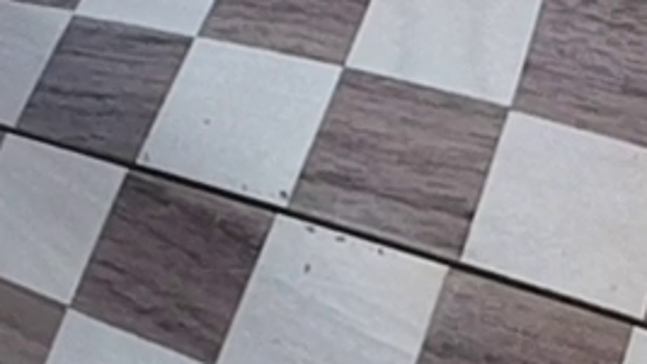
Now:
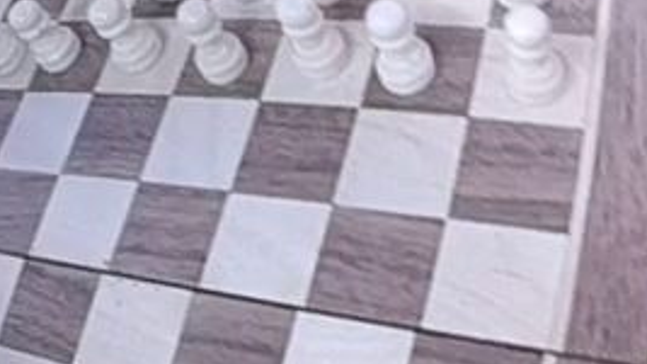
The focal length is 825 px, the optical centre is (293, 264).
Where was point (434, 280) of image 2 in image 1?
out of view
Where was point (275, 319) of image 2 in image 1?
[595, 334]
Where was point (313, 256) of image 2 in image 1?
out of view
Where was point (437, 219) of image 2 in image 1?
out of view
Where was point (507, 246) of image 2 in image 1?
out of view
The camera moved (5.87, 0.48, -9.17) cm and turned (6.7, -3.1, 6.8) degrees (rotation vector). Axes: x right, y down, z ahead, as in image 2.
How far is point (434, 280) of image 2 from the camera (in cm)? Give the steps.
Same point in image 1: out of view, so can't triangulate
Estimated depth ≈ 19.7 cm
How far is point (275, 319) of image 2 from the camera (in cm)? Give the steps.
Same point in image 1: (595, 334)
Lens distortion: too large to triangulate
Estimated depth ≈ 20.8 cm
